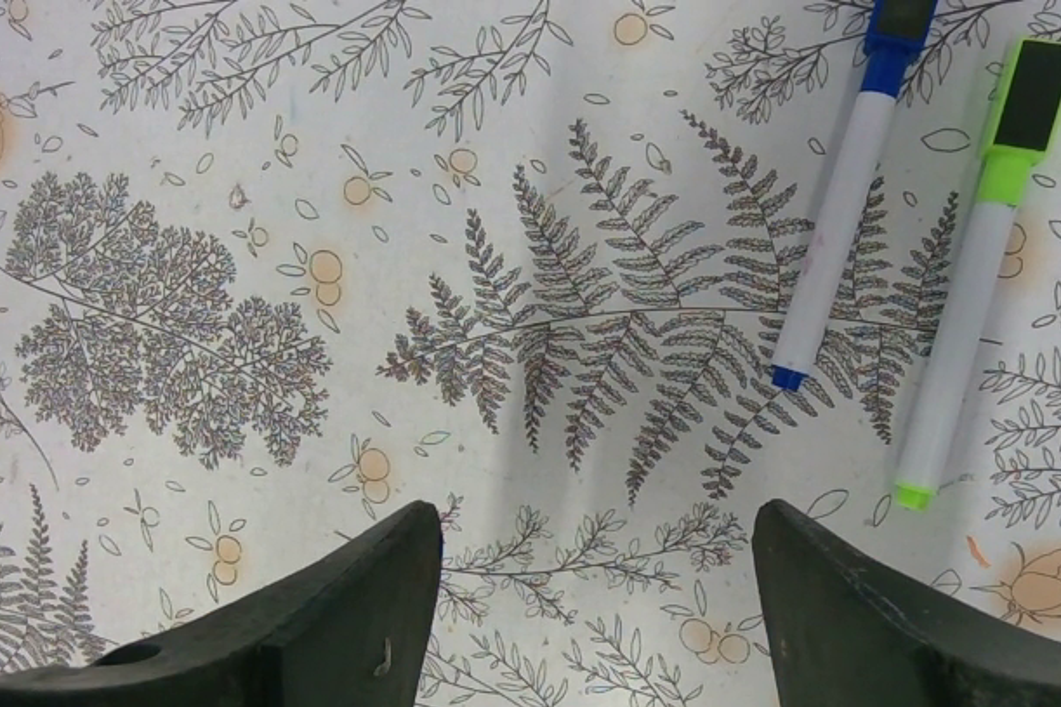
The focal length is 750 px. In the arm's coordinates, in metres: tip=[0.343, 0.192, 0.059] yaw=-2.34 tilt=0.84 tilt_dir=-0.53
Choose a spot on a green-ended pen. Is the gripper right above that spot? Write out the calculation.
Green-ended pen: pixel (1044, 61)
Where the gripper would land: (649, 480)
Gap right in the image: about 0.089 m
Gap up in the image: about 0.095 m
Image right, in the arm's axes = (cos(yaw), sin(yaw)) = (cos(-2.34), sin(-2.34)) = (-0.696, -0.718)
Image up, in the arm's axes = (-sin(yaw), cos(yaw)) = (0.718, -0.696)
Move = gap right * image right + gap up * image up = 0.089 * (-0.696, -0.718) + 0.095 * (0.718, -0.696) = (0.006, -0.130) m
Target = tip + move = (0.343, 0.192) + (0.006, -0.130) = (0.349, 0.062) m
Distance to move = sqrt(0.006^2 + (-0.130)^2) = 0.130 m
Lined up (within 0.02 m)? 0.130 >= 0.02, so no
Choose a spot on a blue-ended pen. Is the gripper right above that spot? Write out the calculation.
Blue-ended pen: pixel (870, 112)
Where the gripper would land: (649, 480)
Gap right in the image: about 0.054 m
Gap up in the image: about 0.088 m
Image right, in the arm's axes = (cos(yaw), sin(yaw)) = (cos(-2.34), sin(-2.34)) = (-0.696, -0.718)
Image up, in the arm's axes = (-sin(yaw), cos(yaw)) = (0.718, -0.696)
Move = gap right * image right + gap up * image up = 0.054 * (-0.696, -0.718) + 0.088 * (0.718, -0.696) = (0.026, -0.100) m
Target = tip + move = (0.343, 0.192) + (0.026, -0.100) = (0.369, 0.092) m
Distance to move = sqrt(0.026^2 + (-0.100)^2) = 0.103 m
Lined up (within 0.02 m)? 0.103 >= 0.02, so no
